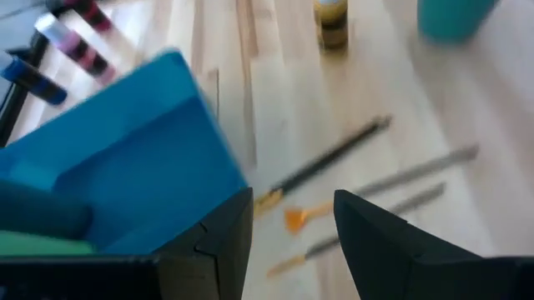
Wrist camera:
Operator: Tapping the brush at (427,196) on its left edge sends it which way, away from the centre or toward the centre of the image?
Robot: Away from the centre.
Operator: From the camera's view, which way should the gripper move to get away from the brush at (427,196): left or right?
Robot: Left.
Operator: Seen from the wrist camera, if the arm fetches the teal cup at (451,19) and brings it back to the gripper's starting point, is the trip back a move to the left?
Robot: Yes.
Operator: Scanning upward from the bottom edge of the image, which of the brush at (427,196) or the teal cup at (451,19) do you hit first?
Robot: The brush.
